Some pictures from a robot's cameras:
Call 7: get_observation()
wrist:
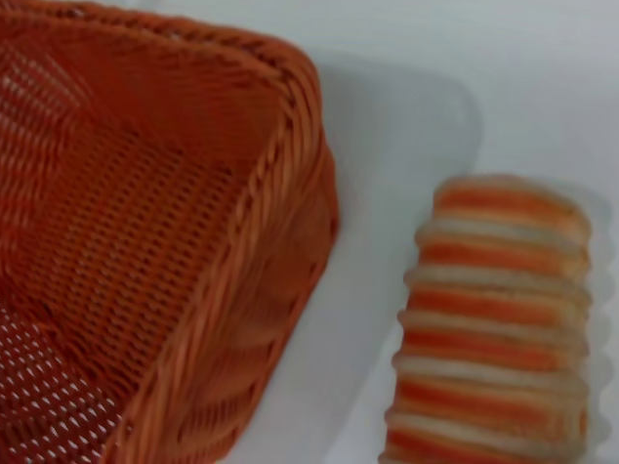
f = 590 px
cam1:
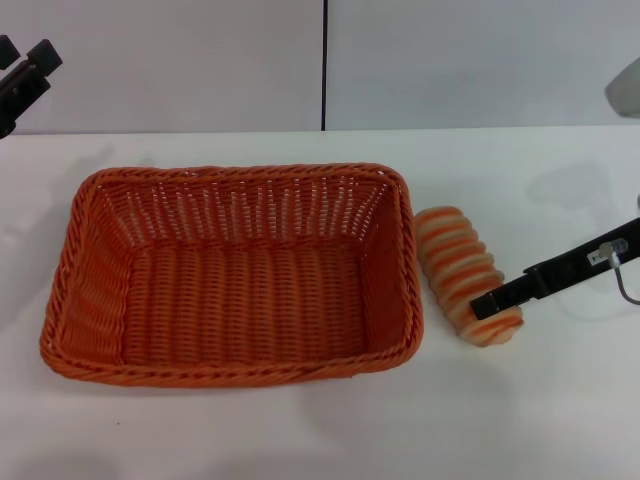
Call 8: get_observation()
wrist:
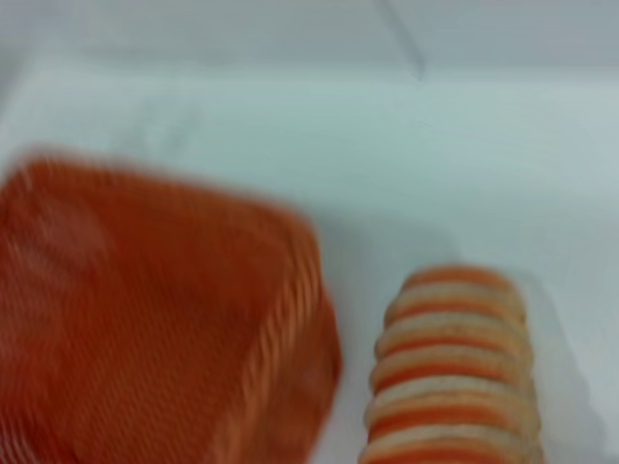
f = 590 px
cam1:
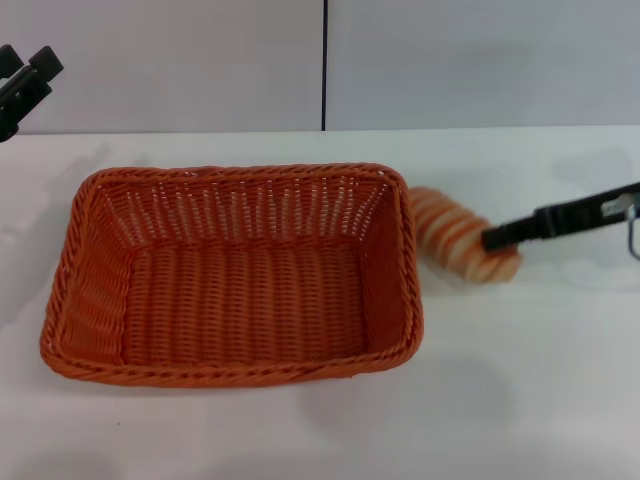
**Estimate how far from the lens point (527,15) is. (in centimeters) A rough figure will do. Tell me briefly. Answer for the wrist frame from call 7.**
Point (527,15) lies at roughly 27cm from the camera.

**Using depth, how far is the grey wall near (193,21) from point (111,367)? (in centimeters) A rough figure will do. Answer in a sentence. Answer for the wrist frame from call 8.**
The vector from the grey wall near (193,21) to point (111,367) has a length of 24cm.

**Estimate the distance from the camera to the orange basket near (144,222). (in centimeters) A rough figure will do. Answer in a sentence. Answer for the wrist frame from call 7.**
The range from the camera to the orange basket near (144,222) is 33cm.

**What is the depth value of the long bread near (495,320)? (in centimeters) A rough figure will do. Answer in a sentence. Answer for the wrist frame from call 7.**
The long bread near (495,320) has a depth from the camera of 19cm.

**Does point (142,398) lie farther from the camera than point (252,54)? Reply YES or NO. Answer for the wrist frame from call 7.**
NO

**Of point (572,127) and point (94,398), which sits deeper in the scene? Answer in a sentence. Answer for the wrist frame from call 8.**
Of point (572,127) and point (94,398), the one sitting further away is point (94,398).

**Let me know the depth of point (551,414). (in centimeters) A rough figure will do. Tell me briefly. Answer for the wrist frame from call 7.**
The estimated depth of point (551,414) from the camera is 18cm.

